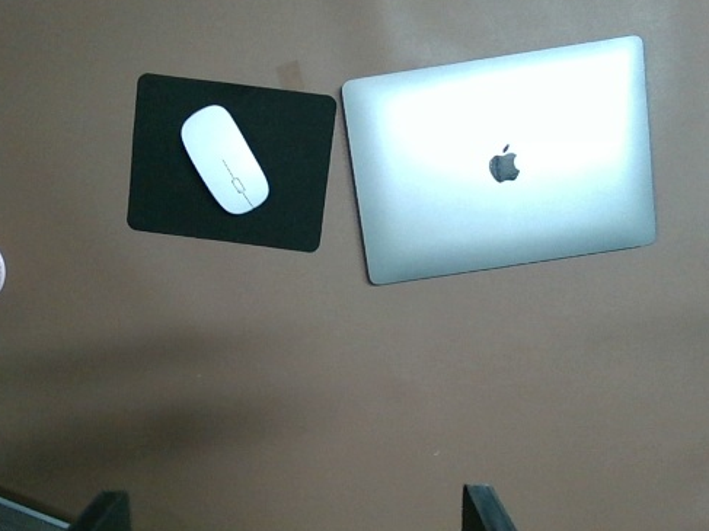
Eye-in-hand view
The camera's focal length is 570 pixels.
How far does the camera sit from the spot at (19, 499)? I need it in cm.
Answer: 62.9
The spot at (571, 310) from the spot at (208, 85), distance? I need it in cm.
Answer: 45.0
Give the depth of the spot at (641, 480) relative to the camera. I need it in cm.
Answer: 63.4
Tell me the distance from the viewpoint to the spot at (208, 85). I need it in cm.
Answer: 58.0
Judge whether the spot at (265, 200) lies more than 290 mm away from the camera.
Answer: Yes
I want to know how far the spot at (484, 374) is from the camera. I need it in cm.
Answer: 61.9
